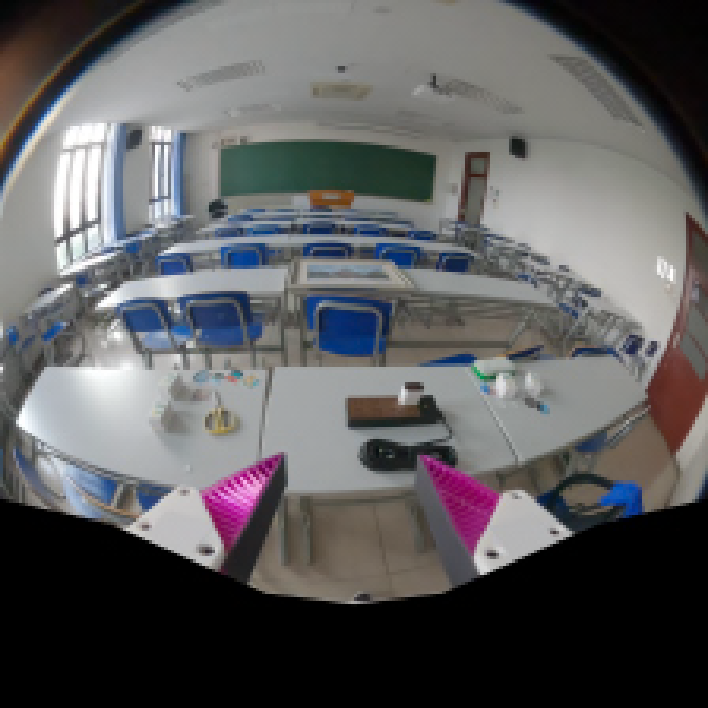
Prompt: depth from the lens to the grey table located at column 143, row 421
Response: Roughly 543 mm

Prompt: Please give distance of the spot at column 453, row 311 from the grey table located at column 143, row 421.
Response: Roughly 2932 mm

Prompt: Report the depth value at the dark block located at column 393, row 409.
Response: Roughly 645 mm

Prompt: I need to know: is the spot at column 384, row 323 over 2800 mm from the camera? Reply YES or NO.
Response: NO

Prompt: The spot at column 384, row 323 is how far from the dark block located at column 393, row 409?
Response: Roughly 639 mm

